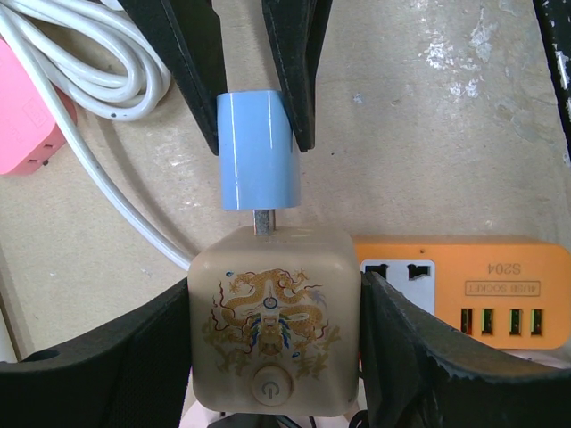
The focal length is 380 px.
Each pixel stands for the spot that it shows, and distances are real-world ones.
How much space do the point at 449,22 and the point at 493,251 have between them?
0.389 ft

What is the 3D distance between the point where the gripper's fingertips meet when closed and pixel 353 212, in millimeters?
73

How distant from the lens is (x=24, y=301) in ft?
0.780

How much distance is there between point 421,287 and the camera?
0.173 m

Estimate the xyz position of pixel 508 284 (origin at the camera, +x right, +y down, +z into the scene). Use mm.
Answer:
(101, 32, 167)

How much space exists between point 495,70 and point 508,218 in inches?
3.02

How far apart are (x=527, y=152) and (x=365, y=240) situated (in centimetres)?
9.5

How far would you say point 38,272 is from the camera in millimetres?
235

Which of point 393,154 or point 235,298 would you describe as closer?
point 235,298

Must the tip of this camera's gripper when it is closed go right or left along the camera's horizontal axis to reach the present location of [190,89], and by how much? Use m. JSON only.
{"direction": "left", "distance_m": 0.031}

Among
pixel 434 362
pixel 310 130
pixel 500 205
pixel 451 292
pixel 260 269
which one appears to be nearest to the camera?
pixel 434 362

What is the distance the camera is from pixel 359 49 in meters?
0.200

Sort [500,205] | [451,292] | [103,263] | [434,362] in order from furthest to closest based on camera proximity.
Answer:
[103,263], [500,205], [451,292], [434,362]

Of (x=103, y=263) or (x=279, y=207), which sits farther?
(x=103, y=263)

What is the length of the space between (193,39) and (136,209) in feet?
0.407

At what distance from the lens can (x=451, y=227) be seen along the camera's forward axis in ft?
0.651

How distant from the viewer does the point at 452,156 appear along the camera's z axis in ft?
0.643

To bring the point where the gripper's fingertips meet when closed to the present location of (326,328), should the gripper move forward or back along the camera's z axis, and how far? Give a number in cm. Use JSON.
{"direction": "back", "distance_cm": 3.0}

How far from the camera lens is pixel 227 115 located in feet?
0.426

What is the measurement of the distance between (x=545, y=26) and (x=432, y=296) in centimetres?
14.7

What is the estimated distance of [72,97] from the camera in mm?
209

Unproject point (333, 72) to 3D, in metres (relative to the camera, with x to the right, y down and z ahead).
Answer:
(0.026, -0.075, 0.202)

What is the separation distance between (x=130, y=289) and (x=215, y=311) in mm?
126

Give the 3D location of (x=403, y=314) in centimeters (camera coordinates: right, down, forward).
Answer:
(3.2, 2.7, 10.1)

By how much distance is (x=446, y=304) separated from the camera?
0.563ft

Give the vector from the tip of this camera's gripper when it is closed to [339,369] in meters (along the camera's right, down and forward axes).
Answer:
(0.017, 0.023, -0.029)

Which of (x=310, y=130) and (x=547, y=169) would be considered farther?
(x=547, y=169)
